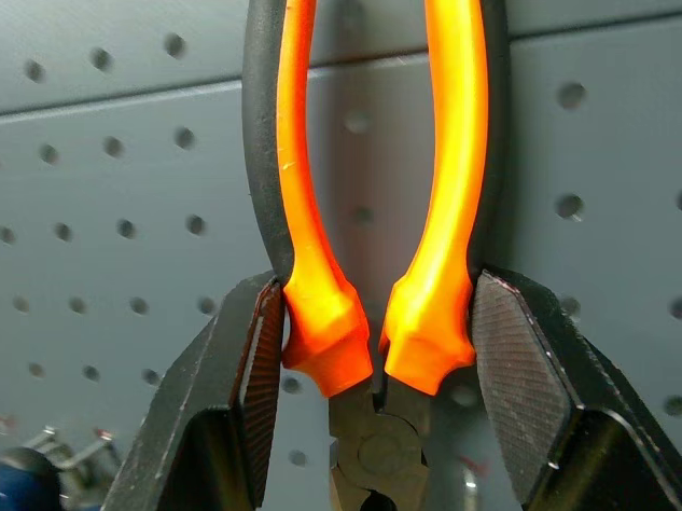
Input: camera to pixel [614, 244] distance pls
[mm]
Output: About 99 millimetres from the camera.
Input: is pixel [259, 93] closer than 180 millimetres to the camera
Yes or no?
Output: yes
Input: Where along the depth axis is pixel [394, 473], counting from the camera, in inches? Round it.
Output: 4 inches from the camera.
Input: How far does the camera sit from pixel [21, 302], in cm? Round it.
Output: Around 14 centimetres.
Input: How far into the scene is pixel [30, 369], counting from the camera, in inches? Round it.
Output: 6 inches or so.
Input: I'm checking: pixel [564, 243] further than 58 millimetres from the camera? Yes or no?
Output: yes
